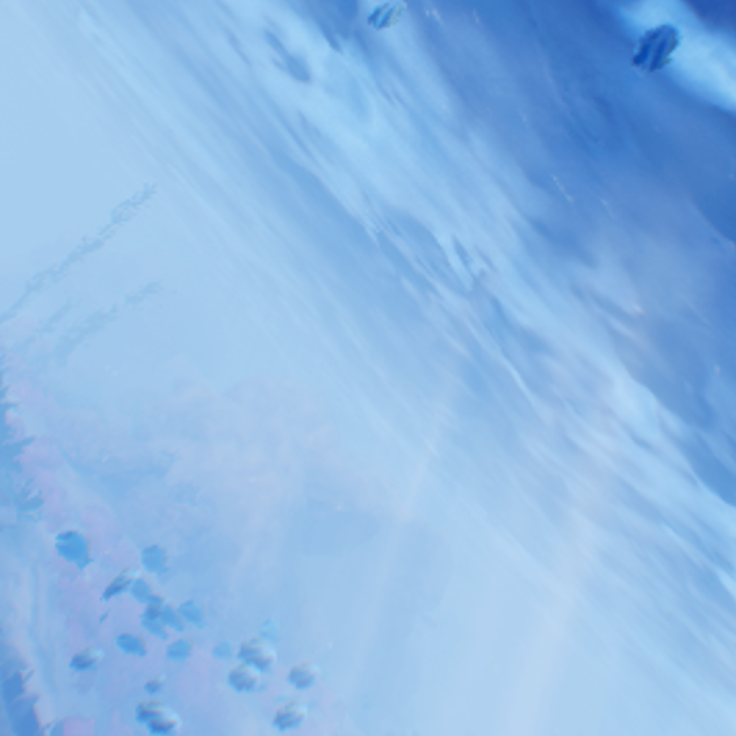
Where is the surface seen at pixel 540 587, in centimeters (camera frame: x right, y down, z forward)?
(1047, 1238, 5643)

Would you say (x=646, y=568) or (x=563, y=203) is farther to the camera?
(x=646, y=568)

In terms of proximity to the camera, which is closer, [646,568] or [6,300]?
[646,568]

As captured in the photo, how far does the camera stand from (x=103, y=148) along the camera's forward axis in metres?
68.8

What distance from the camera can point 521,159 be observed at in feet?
48.6

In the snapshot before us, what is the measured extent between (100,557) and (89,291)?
27.6 metres

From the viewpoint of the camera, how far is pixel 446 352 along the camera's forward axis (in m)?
30.0

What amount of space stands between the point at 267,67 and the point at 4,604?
13121 mm

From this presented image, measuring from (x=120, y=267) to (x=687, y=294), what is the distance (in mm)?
44599

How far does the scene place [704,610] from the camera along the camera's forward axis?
28994 millimetres

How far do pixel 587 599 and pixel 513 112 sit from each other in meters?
35.9

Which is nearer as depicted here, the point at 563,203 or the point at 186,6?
the point at 563,203

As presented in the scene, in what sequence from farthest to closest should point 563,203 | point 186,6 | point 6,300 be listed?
point 6,300 → point 186,6 → point 563,203

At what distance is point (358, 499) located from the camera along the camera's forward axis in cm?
3738

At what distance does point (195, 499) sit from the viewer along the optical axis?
31.8 metres

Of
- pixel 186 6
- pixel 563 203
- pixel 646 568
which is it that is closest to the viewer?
pixel 563 203

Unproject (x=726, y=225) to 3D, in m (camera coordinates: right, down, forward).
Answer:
(4.88, -1.95, 11.63)

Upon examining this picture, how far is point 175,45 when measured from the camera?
90.1ft

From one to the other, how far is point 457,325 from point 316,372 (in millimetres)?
40646

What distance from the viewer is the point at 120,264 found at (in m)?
53.8

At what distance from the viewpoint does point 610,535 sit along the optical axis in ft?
103

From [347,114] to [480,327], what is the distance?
7.62 m

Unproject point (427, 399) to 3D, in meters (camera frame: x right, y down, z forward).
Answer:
(2.66, 1.05, 39.43)
